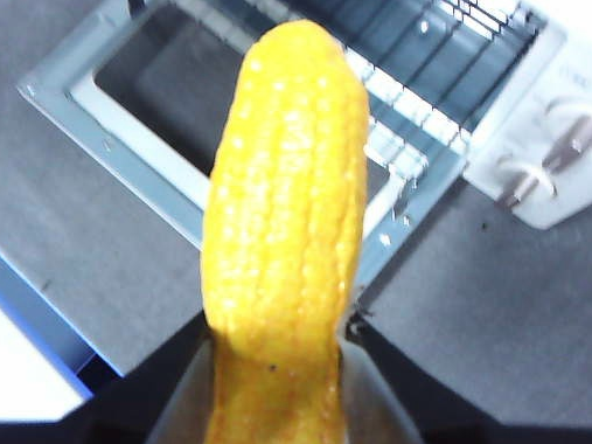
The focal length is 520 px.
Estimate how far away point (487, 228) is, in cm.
38.7
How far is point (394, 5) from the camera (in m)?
0.416
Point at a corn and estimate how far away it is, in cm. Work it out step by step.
Position in the image: (286, 202)
Edges: (202, 258), (355, 269)
Span in the image = √((355 - 202)² + (269 - 258)²) = 153 px
Actual span ≈ 3.3 cm
Depth = focal length × actual span / span in the image = 520 × 3.3 / 153 = 11.2 cm
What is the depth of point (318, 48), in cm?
11.5
